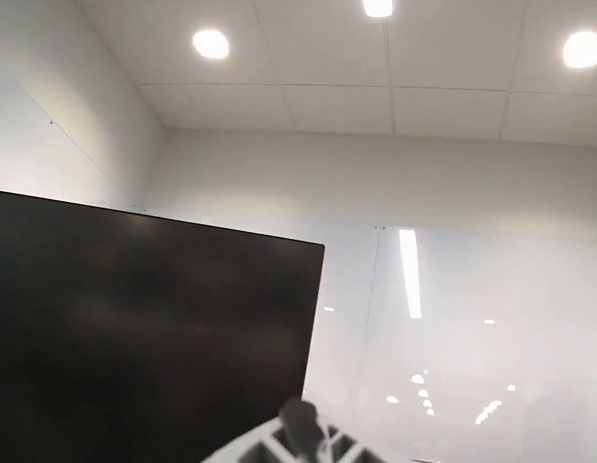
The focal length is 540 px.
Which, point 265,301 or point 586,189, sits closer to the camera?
point 265,301

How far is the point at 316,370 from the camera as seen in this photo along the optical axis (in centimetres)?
271.7

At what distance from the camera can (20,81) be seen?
2.376 metres

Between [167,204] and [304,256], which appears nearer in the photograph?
[304,256]

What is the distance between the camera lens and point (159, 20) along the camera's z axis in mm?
2730

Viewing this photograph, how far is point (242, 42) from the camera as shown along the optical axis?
109.09 inches

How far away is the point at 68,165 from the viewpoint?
2721 mm

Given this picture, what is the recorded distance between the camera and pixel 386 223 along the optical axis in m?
3.015

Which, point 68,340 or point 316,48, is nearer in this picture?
point 68,340

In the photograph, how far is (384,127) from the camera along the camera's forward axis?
3.204 meters

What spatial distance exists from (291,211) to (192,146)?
0.875 metres

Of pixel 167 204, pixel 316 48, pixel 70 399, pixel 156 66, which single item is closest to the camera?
pixel 70 399

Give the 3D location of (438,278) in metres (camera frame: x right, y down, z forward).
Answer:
(0.743, 0.235, 2.807)

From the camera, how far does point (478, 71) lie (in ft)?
8.607

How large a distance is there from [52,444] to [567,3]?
8.032 ft

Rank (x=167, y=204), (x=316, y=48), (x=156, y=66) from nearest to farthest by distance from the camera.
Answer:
1. (x=316, y=48)
2. (x=156, y=66)
3. (x=167, y=204)

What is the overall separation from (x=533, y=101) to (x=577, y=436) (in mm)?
1688

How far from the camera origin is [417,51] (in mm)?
2597

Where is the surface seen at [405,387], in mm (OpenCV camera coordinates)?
(531, 762, 2582)

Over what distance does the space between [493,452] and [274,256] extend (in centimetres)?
230.9

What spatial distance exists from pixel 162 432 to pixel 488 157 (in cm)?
294.8

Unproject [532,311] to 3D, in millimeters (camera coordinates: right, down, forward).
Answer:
(1185, 388, 2625)

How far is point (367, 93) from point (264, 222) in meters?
0.934
